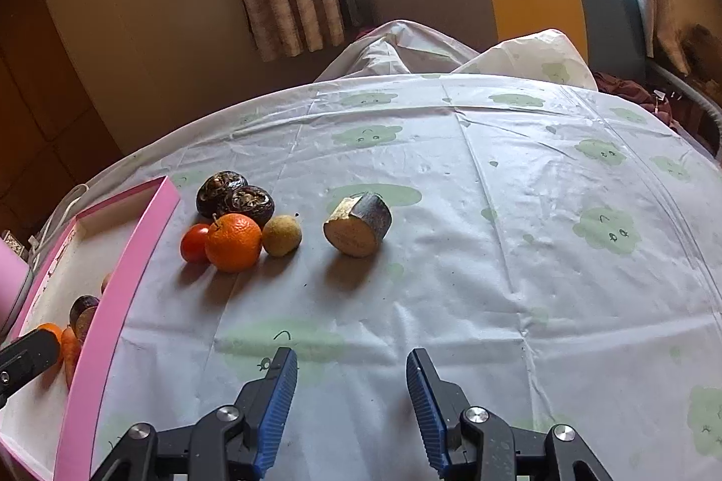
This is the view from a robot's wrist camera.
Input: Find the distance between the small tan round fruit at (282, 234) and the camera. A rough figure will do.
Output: around 18 cm
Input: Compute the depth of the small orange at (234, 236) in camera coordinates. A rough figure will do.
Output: around 18 cm
